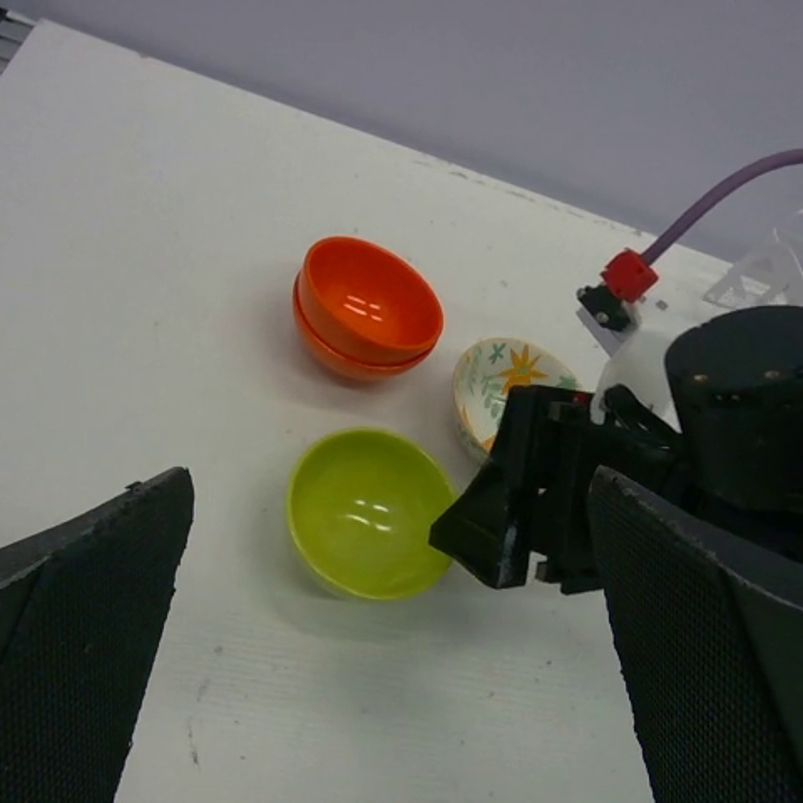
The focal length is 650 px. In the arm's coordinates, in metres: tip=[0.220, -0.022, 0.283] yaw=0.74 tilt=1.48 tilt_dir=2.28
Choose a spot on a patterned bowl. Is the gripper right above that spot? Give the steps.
Patterned bowl: at (499, 363)
Where the gripper would land: (224, 725)
Offset right in the image ≈ 0.165 m
Offset up in the image ≈ 0.269 m
Image right, in the arm's axes = (cos(yaw), sin(yaw)) = (cos(0.74), sin(0.74)) = (0.738, 0.674)
Image up, in the arm's axes = (-sin(yaw), cos(yaw)) = (-0.674, 0.738)
Move = offset right × image right + offset up × image up = 0.165 × (0.738, 0.674) + 0.269 × (-0.674, 0.738) = (-0.060, 0.310) m
Target = tip + move = (0.220, -0.022) + (-0.060, 0.310) = (0.160, 0.288) m
Distance to move = √((-0.060)² + 0.310²) = 0.316 m
Lined up (within 0.02 m)? 0.316 ≥ 0.02, so no
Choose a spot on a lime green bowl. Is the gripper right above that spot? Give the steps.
Lime green bowl: at (365, 501)
Where the gripper would land: (224, 725)
Offset right in the image ≈ 0.064 m
Offset up in the image ≈ 0.134 m
Image right, in the arm's axes = (cos(yaw), sin(yaw)) = (cos(0.74), sin(0.74)) = (0.738, 0.674)
Image up, in the arm's axes = (-sin(yaw), cos(yaw)) = (-0.674, 0.738)
Move = offset right × image right + offset up × image up = 0.064 × (0.738, 0.674) + 0.134 × (-0.674, 0.738) = (-0.043, 0.142) m
Target = tip + move = (0.220, -0.022) + (-0.043, 0.142) = (0.177, 0.120) m
Distance to move = √((-0.043)² + 0.142²) = 0.148 m
Lined up (within 0.02 m)? 0.148 ≥ 0.02, so no
